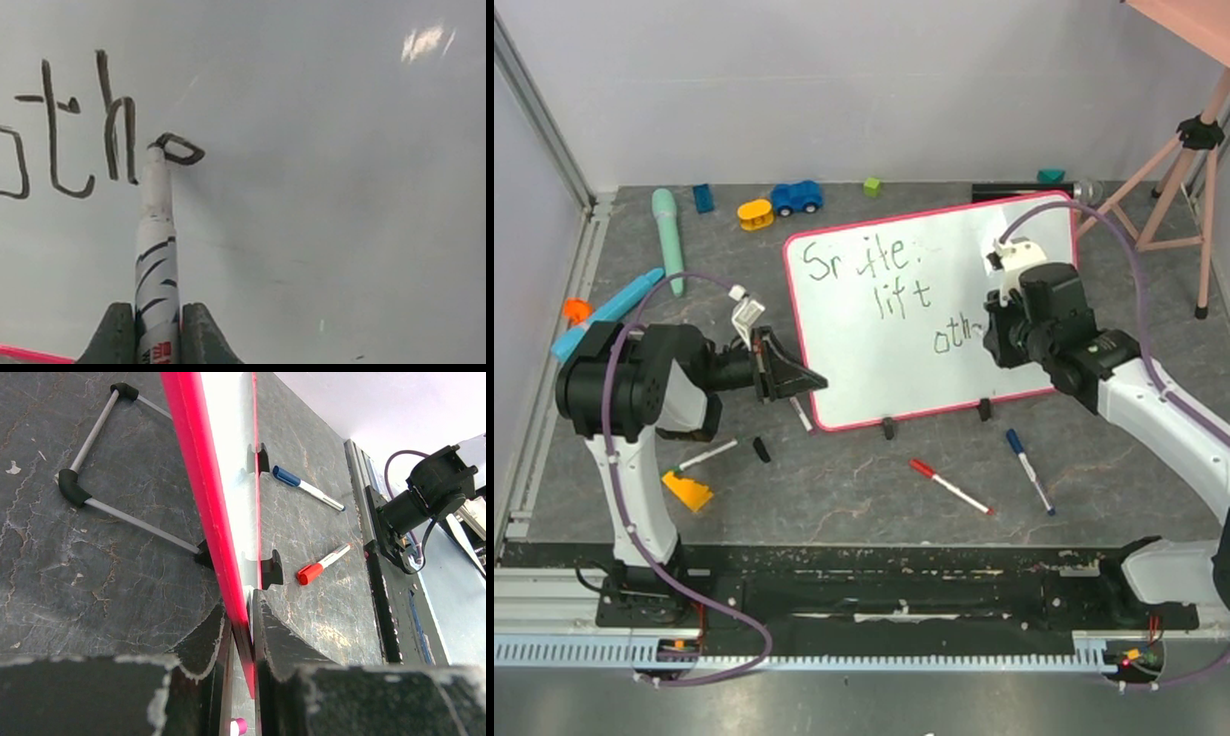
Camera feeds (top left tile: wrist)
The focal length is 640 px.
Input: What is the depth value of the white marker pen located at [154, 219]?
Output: 14.6cm
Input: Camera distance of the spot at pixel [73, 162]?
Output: 18.2cm
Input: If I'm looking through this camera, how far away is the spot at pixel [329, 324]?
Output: 21.3cm
